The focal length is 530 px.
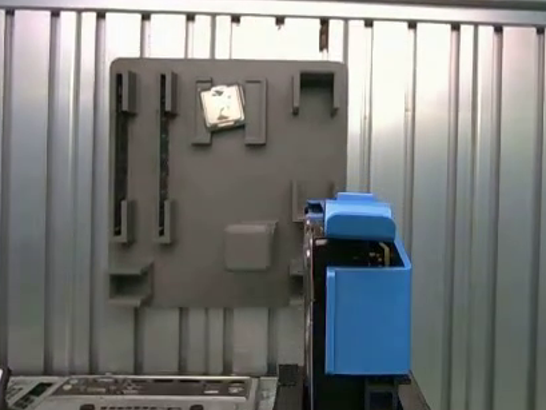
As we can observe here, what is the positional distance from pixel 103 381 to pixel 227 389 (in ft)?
0.353

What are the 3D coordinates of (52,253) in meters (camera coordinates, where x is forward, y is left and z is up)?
(0.489, 0.195, -0.042)

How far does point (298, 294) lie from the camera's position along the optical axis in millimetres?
472

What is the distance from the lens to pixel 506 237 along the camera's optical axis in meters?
0.469

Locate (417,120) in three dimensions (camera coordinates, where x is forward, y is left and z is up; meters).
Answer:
(0.469, -0.131, 0.077)

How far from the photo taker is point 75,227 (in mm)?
487

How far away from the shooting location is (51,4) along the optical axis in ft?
1.569

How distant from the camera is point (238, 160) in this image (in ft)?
1.537

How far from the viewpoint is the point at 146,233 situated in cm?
47.2

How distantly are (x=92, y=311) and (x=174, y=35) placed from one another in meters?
0.258

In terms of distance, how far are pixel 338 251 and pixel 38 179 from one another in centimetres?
42.0

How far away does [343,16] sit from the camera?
46.8cm

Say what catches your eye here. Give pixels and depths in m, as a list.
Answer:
- disk [367,297]: 0.123 m
- grey fixture plate [224,190]: 0.471 m

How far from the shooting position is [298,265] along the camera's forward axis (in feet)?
1.491

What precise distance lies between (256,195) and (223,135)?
0.060 metres
